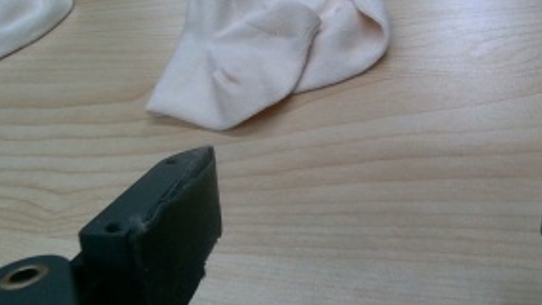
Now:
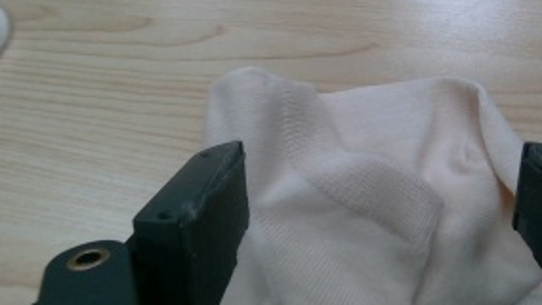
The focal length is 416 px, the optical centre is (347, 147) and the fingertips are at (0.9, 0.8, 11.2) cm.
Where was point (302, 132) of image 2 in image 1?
[244, 7]
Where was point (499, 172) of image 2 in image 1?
[362, 12]
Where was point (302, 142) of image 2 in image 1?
[244, 10]
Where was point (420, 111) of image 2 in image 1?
out of view
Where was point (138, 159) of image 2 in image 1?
[154, 62]
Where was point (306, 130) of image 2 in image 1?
[247, 6]
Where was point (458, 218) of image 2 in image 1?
[333, 29]
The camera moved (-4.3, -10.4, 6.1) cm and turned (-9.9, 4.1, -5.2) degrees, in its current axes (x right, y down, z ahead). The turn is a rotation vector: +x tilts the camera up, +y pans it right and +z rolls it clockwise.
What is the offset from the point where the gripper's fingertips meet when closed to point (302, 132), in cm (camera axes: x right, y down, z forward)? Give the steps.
Match in image 1: (244, 7)
Lens distortion: small
Corrected for the turn = (244, 7) rotated by (9.9, -4.1, 5.2) degrees = (220, -94)
Disparity in y = -94 − 132 = -226 px
Pixels from centre = -94 − 147 = -241 px
Depth = (focal length × move down − pixels from centre × move ahead) / disparity = (416 × (-10.4) − (-241) × 6.1) / (-226) = (-4326.4 − (-1470.1)) / (-226) = -2856.3 / (-226) = 12.6 cm
Right of the camera = (x − centre x) × depth / focal length = (302 − 347) × 12.6 / 416 = -1.4 cm
Down from the camera = (y − centre y) × depth / focal length = (132 − 147) × 12.6 / 416 = -0.5 cm
Offset = (right, down, depth) − fingertips = (-1.4, -0.5, 12.6) − (0.9, 0.8, 11.2) = (-2.3, -1.3, 1.4) cm
Would the fingertips close on that exact spot? no
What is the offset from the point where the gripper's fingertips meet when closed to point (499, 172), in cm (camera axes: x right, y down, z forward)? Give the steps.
Match in image 1: (362, 12)
Lens distortion: small
Corrected for the turn = (362, 12) rotated by (9.9, -4.1, 5.2) degrees = (349, -72)
Disparity in y = -72 − 172 = -244 px
Pixels from centre = -72 − 147 = -219 px
Depth = (focal length × move down − pixels from centre × move ahead) / disparity = (416 × (-10.4) − (-219) × 6.1) / (-244) = (-4326.4 − (-1335.9)) / (-244) = -2990.5 / (-244) = 12.3 cm
Right of the camera = (x − centre x) × depth / focal length = (499 − 347) × 12.3 / 416 = 4.5 cm
Down from the camera = (y − centre y) × depth / focal length = (172 − 147) × 12.3 / 416 = 0.7 cm
Offset = (right, down, depth) − fingertips = (4.5, 0.7, 12.3) − (0.9, 0.8, 11.2) = (3.6, -0.1, 1.1) cm
Would the fingertips close on that exact spot? maybe
